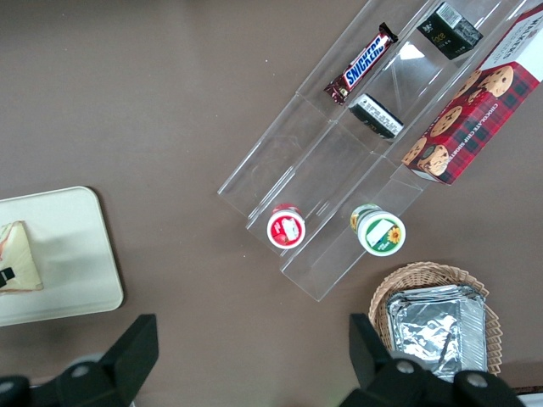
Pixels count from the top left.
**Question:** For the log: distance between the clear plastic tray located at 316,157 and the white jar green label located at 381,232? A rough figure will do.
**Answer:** Approx. 25 centimeters

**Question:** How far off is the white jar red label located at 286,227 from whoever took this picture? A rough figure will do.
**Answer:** Approx. 43 centimeters

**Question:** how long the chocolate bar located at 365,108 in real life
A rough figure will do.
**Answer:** Approx. 7 centimeters

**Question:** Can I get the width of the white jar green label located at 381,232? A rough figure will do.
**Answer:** Approx. 5 centimeters

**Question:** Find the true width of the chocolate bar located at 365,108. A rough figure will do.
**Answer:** Approx. 3 centimeters

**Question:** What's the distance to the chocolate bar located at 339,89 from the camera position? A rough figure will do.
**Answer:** Approx. 48 centimeters

